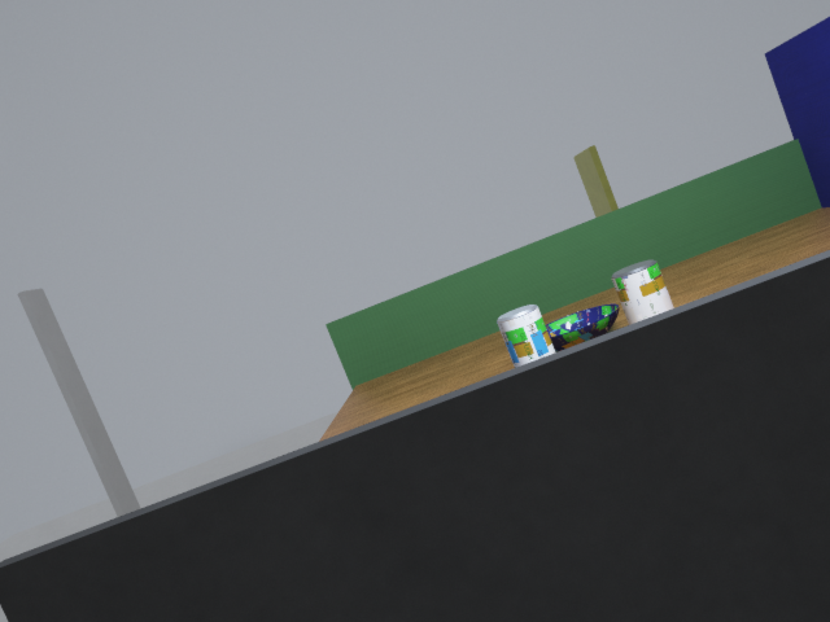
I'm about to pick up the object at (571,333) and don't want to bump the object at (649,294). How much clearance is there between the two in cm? 3.0
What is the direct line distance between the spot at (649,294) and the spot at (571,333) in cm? 14.3
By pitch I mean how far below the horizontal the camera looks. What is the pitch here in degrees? 5
